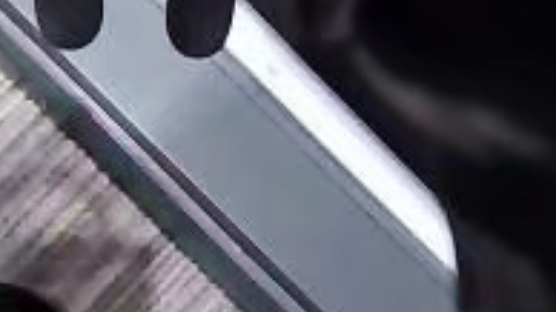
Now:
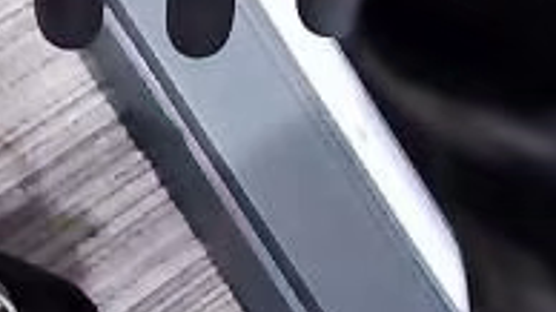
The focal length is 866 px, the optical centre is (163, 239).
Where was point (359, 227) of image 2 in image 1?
[289, 165]
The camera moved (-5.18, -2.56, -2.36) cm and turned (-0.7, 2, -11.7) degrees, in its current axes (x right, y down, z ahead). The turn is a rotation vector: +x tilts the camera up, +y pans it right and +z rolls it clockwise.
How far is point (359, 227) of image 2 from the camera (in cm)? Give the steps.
Same point in image 1: (289, 165)
Lens distortion: small
Without the rotation = (289, 165) rotated by (0.7, -2, 11.7) degrees = (272, 179)
Parallax in x = 272 - 359 = -87 px
Pixels from centre = 272 - 163 = 109 px
Depth = (focal length * move right - pixels from centre * move ahead) / parallax = (866 * (-5.18) - 109 * (-2.36)) / (-87) = (-4485.88 - (-257.24)) / (-87) = -4228.64 / (-87) = 48.6 cm
